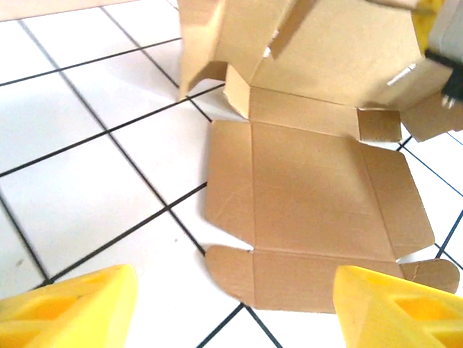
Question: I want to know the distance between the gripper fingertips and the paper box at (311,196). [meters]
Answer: The gap between the jaw tips and the paper box at (311,196) is about 0.214 m.

